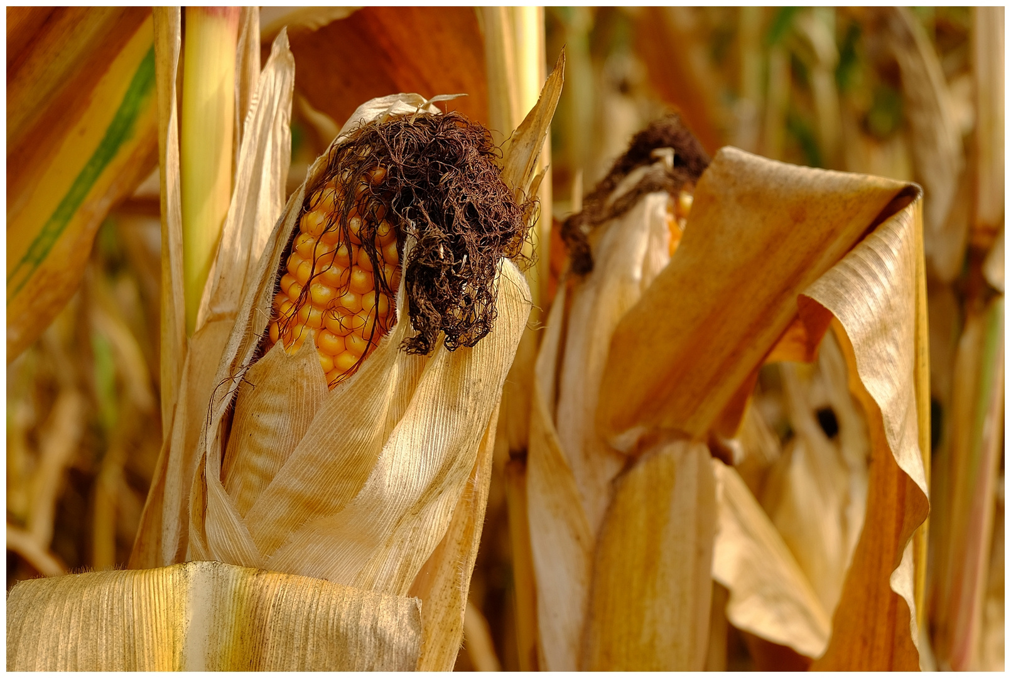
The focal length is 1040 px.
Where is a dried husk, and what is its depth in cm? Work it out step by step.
Location: (215, 297)
Edge pixels: (155, 564), (280, 34)
Apparent size = √((280 − 155)² + (564 − 34)²) = 545 px
Real size ≈ 14.5 cm
Distance = focal length × real size / apparent size = 1040 × 14.5 / 545 = 27.7 cm
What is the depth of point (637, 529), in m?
0.325
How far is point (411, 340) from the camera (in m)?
0.235
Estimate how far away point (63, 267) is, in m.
0.341
